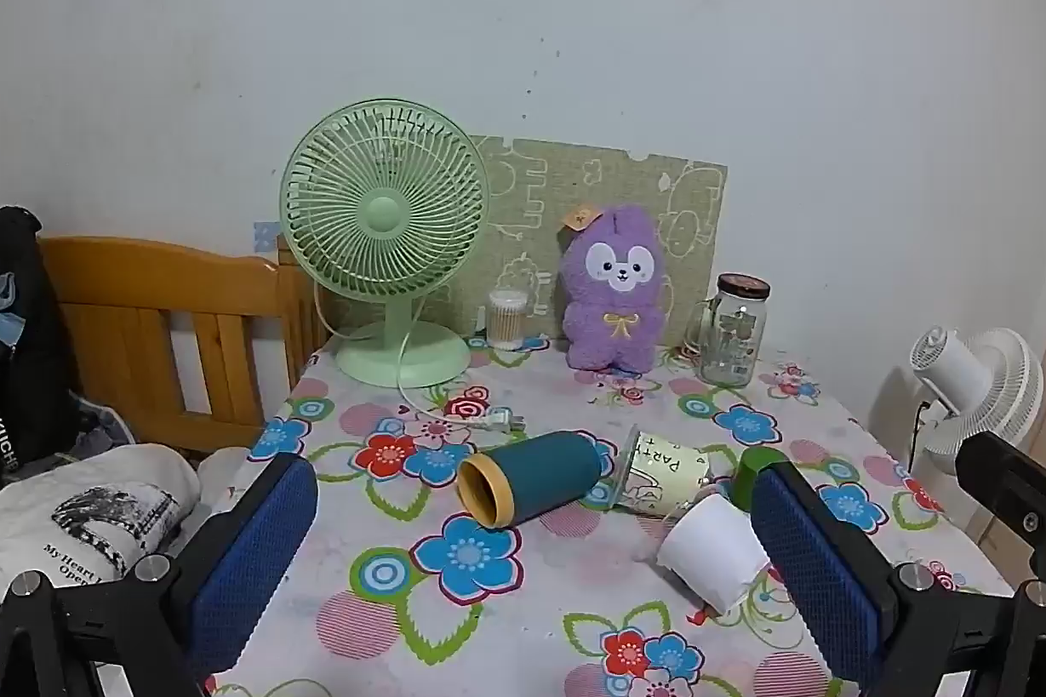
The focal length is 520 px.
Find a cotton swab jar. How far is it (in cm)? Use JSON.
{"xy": [509, 320], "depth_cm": 71.4}
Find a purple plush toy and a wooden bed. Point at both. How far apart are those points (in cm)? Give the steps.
Purple plush toy: pixel (615, 293), depth ≈ 66.0 cm
Wooden bed: pixel (168, 327), depth ≈ 71.0 cm
Offset in the image plane ≈ 70.2 cm
Depth offset = 71.0 − 66.0 = 5.0 cm
Total distance = √(offset in the image plane² + depth offset²) = √(70.2² + 5.0²) = 70.4 cm
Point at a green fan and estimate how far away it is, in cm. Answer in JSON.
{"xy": [390, 250], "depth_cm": 50.7}
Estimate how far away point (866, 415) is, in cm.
87.8
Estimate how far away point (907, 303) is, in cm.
80.0
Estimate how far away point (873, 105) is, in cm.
67.8
